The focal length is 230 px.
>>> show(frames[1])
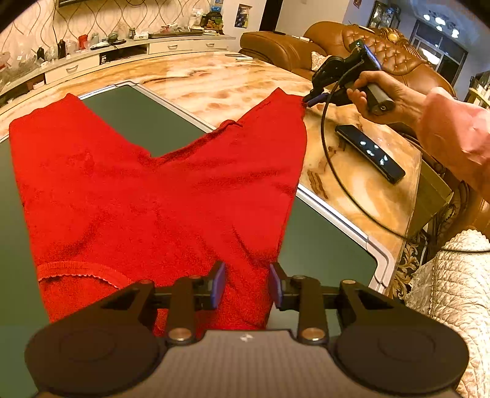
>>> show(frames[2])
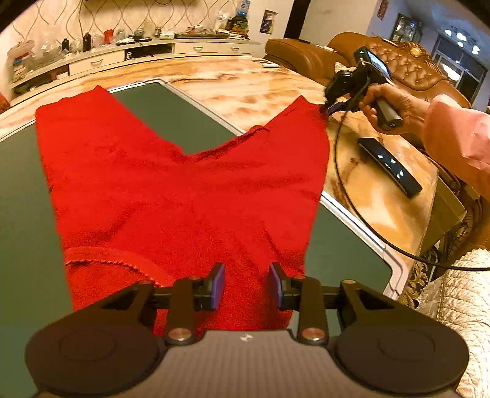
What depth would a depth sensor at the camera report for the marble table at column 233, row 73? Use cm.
57.6
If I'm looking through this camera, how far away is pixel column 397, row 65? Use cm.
125.0
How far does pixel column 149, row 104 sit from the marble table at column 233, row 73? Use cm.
34.4
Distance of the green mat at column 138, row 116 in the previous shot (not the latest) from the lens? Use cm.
30.5
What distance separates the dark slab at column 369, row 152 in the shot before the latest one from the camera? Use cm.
37.9
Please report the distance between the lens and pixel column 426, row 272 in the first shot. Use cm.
67.2
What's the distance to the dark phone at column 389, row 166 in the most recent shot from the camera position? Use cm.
37.5
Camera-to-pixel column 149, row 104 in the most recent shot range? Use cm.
34.1
